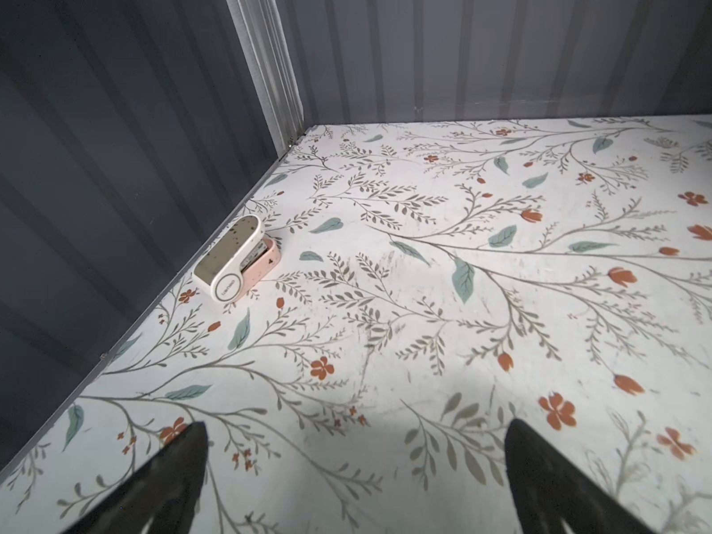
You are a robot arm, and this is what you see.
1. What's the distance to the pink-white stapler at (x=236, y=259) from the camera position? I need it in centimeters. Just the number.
21.9
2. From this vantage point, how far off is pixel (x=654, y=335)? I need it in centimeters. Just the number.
16.8
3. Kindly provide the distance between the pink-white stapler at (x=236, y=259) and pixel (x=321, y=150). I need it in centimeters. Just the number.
22.3
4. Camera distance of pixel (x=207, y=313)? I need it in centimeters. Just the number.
23.2
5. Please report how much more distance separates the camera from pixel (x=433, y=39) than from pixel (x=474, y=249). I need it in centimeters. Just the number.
14.3
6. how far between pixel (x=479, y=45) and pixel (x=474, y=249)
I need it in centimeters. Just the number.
28.0
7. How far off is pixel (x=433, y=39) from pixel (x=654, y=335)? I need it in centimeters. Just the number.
37.3
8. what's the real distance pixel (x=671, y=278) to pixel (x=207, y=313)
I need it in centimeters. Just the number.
31.8
